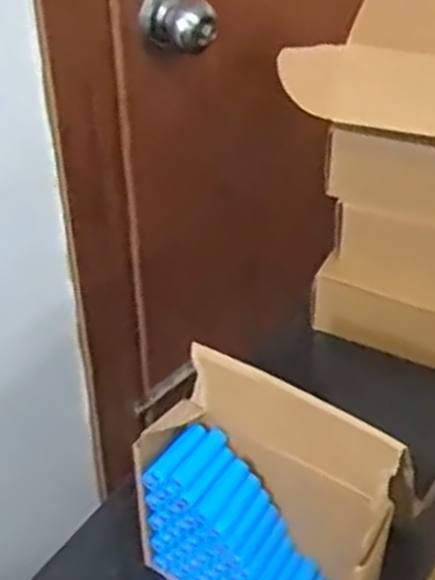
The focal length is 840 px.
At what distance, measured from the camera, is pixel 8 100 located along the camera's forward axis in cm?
75.0

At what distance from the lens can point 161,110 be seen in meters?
0.95

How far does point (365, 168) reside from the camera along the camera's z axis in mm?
738

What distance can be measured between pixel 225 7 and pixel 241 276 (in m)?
0.40

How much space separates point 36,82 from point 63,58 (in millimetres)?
34

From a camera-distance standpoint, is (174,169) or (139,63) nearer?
(139,63)

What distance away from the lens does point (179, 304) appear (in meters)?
1.16

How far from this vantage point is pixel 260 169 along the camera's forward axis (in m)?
1.09

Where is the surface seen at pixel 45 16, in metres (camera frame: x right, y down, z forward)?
(-0.150, -0.238, 0.719)

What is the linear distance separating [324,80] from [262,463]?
0.33m

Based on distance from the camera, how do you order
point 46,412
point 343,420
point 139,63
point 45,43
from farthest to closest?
point 46,412 > point 139,63 > point 45,43 > point 343,420

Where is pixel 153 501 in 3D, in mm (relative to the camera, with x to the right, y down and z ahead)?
(-45, 148, 600)

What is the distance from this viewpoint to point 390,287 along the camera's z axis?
771 mm

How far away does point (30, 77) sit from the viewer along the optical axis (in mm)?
749

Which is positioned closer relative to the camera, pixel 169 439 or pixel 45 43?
pixel 169 439

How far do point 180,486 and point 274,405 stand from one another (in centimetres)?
8.4

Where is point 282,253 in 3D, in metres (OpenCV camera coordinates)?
(0.091, -0.052, 1.173)

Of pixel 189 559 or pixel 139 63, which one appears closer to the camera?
pixel 189 559

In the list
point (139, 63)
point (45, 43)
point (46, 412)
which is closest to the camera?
point (45, 43)

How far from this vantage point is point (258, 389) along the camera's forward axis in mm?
585

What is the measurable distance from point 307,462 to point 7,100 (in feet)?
1.37

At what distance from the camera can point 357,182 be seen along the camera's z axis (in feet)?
2.45

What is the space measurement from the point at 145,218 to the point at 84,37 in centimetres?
32.5
